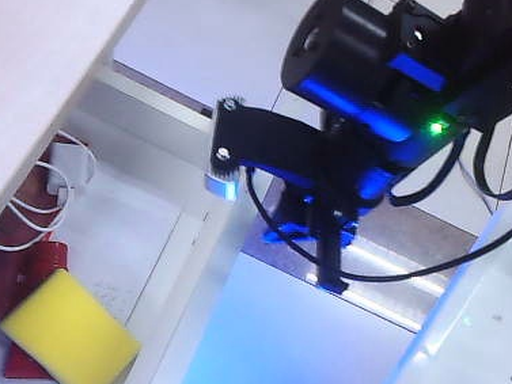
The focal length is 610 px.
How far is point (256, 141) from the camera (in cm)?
40.6
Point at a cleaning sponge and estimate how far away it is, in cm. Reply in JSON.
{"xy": [59, 326], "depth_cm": 52.0}
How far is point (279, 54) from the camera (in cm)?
158.1
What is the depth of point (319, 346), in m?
1.26
